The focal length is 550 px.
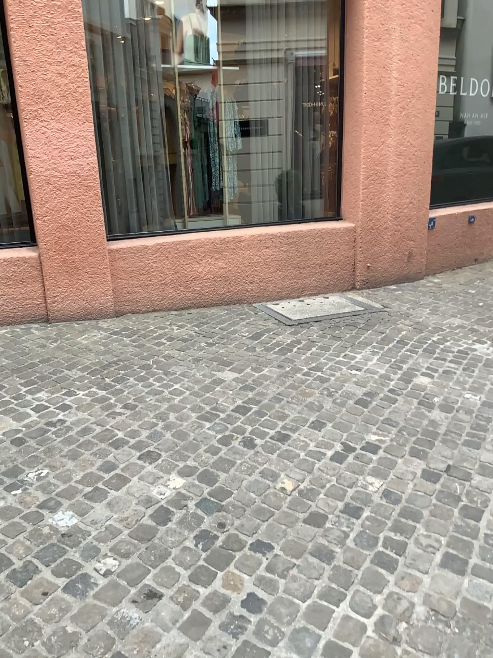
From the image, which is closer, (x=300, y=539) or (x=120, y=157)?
(x=300, y=539)

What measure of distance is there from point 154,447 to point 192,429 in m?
0.24

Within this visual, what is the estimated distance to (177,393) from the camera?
3.15 m

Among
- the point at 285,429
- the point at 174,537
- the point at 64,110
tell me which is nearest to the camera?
the point at 174,537

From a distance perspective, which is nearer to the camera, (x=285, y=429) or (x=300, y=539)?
(x=300, y=539)

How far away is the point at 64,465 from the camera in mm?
2459

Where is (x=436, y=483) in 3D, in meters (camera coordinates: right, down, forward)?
(0.85, 0.72, 2.43)

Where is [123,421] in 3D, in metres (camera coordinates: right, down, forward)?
(-0.63, 0.52, 2.83)

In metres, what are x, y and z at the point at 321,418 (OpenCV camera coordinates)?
(0.40, 0.52, 2.92)

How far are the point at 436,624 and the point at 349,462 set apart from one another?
87 centimetres

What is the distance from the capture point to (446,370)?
3537mm

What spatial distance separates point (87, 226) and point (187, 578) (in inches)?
120

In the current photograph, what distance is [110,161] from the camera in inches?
187

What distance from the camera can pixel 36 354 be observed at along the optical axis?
3.63 metres

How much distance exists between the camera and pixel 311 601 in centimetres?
182

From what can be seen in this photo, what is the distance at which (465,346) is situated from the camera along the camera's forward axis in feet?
12.8

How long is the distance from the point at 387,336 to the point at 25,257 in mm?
2816

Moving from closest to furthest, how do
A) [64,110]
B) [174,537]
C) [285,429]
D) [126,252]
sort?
1. [174,537]
2. [285,429]
3. [64,110]
4. [126,252]

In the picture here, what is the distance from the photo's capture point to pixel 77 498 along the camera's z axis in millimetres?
2242

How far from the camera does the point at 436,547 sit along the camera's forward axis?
206 cm

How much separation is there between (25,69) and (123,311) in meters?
1.92

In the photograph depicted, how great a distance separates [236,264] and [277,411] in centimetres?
220

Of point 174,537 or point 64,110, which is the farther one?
point 64,110
